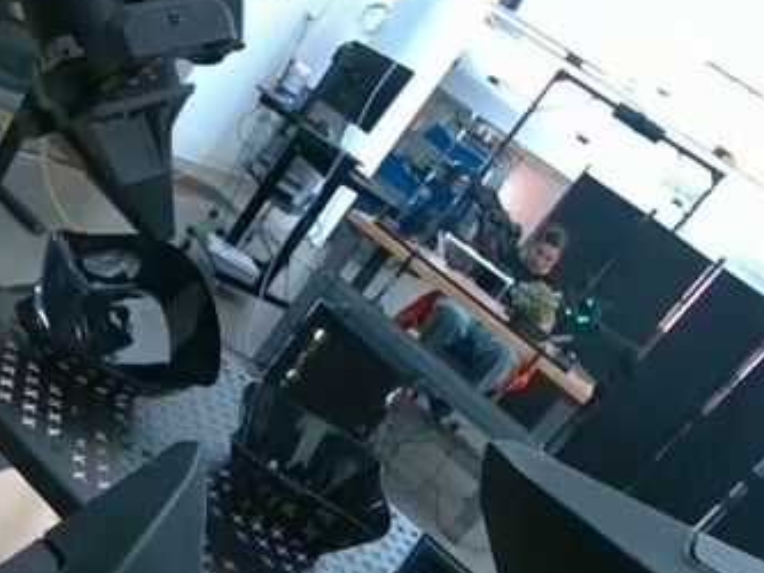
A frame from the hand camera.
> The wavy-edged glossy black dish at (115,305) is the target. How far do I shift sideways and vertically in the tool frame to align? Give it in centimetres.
9.5 centimetres to the left, then 5.7 centimetres down.
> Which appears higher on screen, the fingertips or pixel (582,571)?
The fingertips.
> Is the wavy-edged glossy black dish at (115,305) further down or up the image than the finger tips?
Up.
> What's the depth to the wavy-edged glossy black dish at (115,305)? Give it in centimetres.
36.8 centimetres.
